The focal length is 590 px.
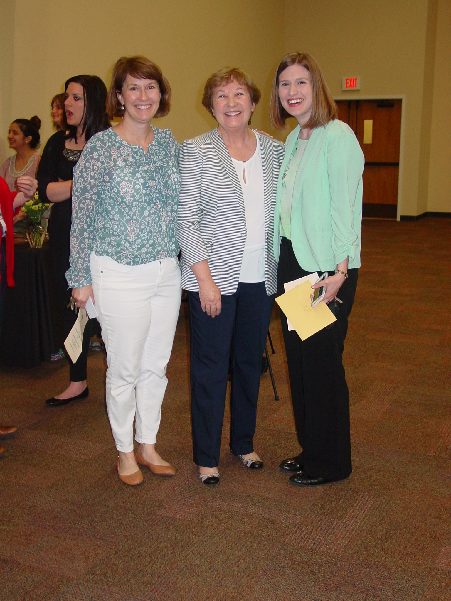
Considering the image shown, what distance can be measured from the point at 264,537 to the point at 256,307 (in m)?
0.83

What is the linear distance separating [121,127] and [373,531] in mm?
1689

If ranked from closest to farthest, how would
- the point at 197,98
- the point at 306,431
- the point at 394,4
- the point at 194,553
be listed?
the point at 194,553
the point at 306,431
the point at 197,98
the point at 394,4

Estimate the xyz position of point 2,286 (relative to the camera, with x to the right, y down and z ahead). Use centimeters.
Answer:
(-100, -6, 268)

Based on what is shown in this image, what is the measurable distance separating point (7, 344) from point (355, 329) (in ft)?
8.39

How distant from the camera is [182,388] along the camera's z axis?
3479 millimetres

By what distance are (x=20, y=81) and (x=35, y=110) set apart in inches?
11.9

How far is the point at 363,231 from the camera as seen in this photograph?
33.9 ft

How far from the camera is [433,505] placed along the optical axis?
222cm

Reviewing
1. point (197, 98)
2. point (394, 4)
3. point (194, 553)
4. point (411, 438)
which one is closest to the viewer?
point (194, 553)

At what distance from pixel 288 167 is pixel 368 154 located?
10.2 m

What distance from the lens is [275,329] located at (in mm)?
4637

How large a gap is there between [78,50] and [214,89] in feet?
14.8

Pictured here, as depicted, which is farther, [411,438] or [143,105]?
[411,438]

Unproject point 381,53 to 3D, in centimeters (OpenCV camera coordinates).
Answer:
(288, -456, 1098)

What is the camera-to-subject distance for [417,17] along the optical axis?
10609 mm

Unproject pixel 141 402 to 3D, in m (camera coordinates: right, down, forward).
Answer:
(-0.34, 0.41, 2.40)

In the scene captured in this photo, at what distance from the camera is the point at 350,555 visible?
6.34ft

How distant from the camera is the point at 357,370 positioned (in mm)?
3732

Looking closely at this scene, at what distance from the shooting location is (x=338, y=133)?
2025mm

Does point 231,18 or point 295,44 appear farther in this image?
point 295,44

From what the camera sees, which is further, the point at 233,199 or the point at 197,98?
the point at 197,98

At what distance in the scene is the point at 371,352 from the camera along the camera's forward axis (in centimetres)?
407
